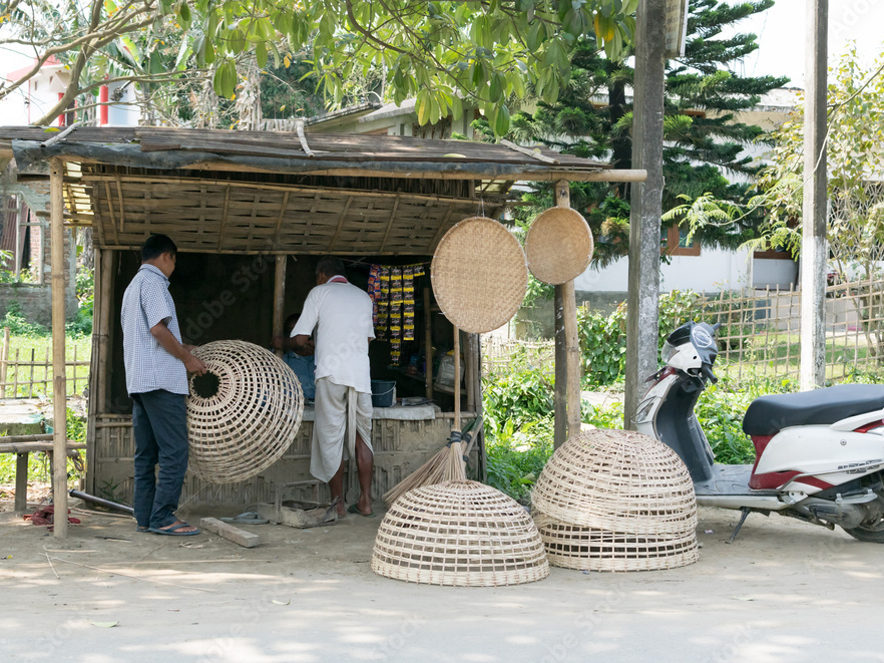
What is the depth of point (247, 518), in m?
5.840
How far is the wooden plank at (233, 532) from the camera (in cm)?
525.0
